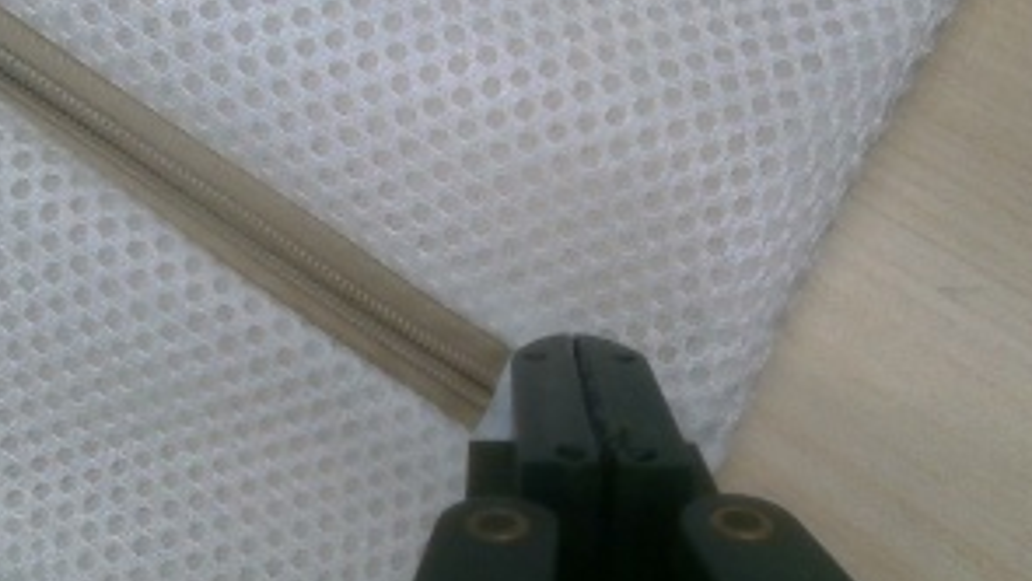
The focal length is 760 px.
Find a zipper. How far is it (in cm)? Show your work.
Location: (232, 215)
Opposite edges: (119, 177), (160, 116)
Apparent size = √((160 − 119)² + (177 − 116)²) = 73 px
Actual size ≈ 1.2 cm
Distance = focal length × actual size / apparent size = 760 × 1.2 / 73 = 12.5 cm
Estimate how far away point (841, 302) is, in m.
0.108
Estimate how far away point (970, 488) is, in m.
0.104
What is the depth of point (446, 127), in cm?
11.3
